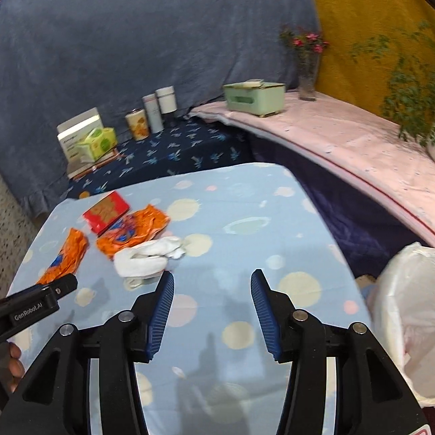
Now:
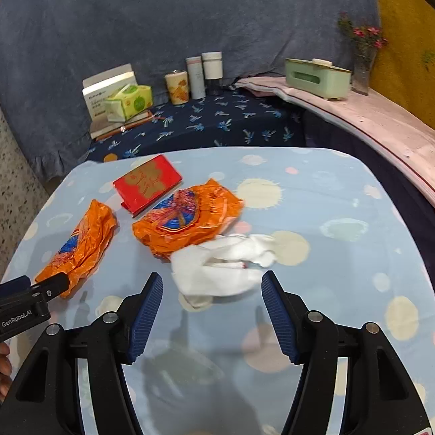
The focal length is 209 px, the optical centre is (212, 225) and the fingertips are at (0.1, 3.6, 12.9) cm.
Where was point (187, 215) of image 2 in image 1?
[131, 231]
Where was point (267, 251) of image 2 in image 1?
[178, 248]
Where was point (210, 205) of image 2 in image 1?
[142, 222]
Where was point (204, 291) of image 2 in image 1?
[131, 274]
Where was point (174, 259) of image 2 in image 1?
[115, 257]
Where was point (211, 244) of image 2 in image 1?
[137, 246]
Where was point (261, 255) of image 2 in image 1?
[173, 251]
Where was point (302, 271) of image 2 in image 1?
[205, 260]
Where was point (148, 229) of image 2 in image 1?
[106, 243]
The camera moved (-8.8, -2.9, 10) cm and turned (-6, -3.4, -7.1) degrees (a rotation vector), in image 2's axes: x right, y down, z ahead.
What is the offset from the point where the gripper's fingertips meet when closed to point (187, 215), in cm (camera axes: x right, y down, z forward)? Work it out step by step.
In image 1: (131, 231)
Lens distortion: too large to triangulate
Depth ≈ 24.7 cm
Right of the camera = (x - centre x) · depth / focal length = (187 - 212) · 24.7 / 209 = -3.0 cm
Down from the camera = (y - centre y) · depth / focal length = (215 - 225) · 24.7 / 209 = -1.2 cm
From the fingertips = (right, down, depth) - fingertips = (-3.0, -1.2, 24.7) - (0.1, 3.6, 12.9) = (-3.1, -4.8, 11.8) cm
Between the fingers? no
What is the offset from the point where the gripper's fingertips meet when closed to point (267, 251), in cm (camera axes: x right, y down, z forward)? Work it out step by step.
In image 1: (178, 248)
Lens distortion: small
Corrected for the turn = (178, 248) rotated by (6, 3.4, 7.1) degrees = (190, 222)
Disparity in x = 190 - 267 = -77 px
Pixels from centre = 190 - 212 = -22 px
Depth = (focal length · move right - pixels from centre · move ahead) / disparity = (209 · (-8.8) - (-22) · 10) / (-77) = (-1839.2 - (-220)) / (-77) = -1619.2 / (-77) = 21.0 cm
Right of the camera ≈ 5.7 cm
Down from the camera ≈ 2.7 cm
From the fingertips = (right, down, depth) - fingertips = (5.7, 2.7, 21.0) - (0.1, 3.6, 12.9) = (5.6, -0.9, 8.1) cm
Between the fingers? no
